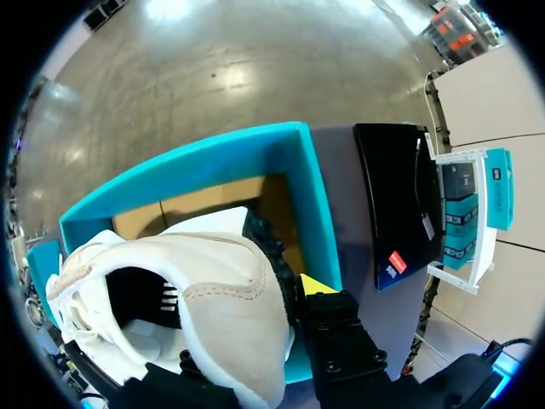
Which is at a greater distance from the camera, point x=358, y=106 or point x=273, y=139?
Point x=358, y=106.
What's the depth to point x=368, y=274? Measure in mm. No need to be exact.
309 millimetres.
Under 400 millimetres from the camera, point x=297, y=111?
No.
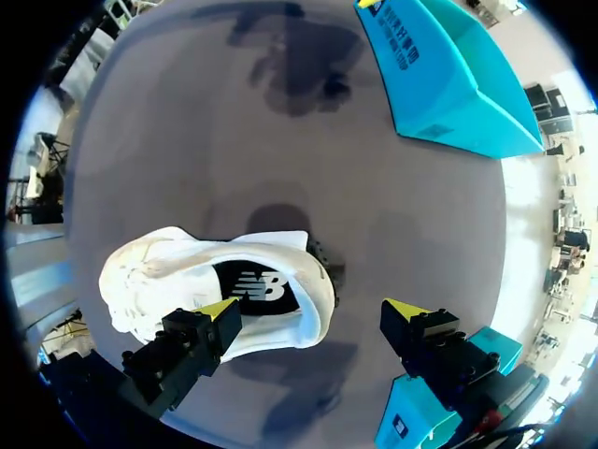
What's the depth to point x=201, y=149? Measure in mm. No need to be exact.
192 millimetres.
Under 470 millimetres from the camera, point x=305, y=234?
Yes.
